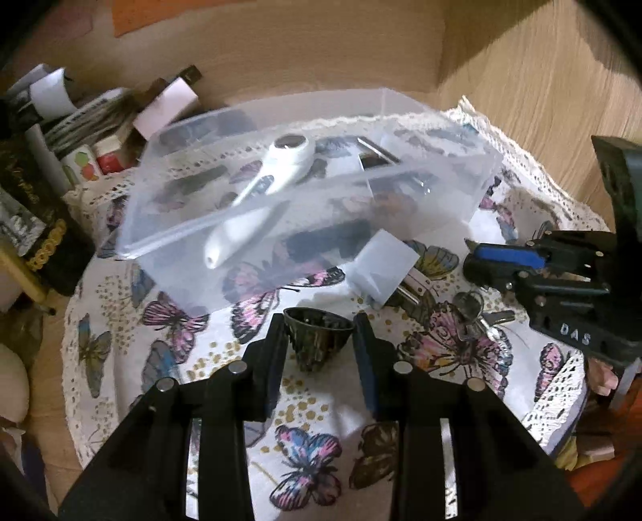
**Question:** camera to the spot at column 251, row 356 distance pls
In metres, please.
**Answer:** Roughly 0.09 metres.

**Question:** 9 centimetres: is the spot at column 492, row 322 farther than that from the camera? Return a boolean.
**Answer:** True

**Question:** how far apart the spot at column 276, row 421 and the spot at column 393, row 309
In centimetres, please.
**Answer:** Roughly 10 centimetres.

